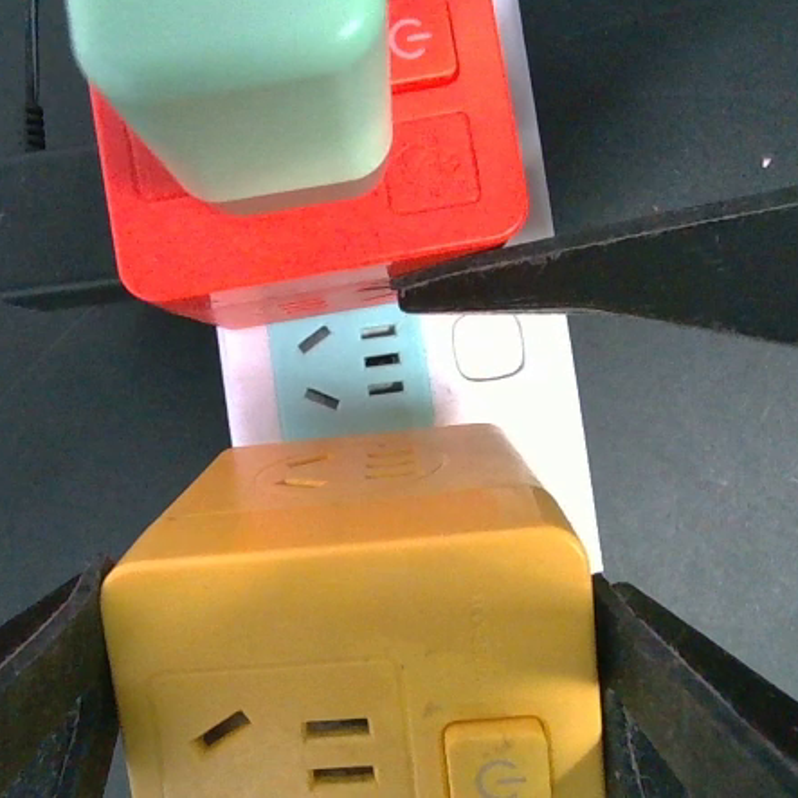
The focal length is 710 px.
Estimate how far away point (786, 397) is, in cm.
19.2
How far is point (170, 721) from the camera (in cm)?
8.3
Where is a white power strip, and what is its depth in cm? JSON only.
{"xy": [499, 366], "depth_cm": 15.8}
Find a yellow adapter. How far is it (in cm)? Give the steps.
Position in the image: (355, 616)
Edge pixels: (107, 630), (591, 608)
Size in pixels = √((591 - 107)² + (630 - 608)²) = 484 px
Physical size ≈ 5.7 cm
Depth = focal length × physical size / size in pixels = 710 × 5.7 / 484 = 8.4 cm
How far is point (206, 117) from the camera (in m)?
0.062
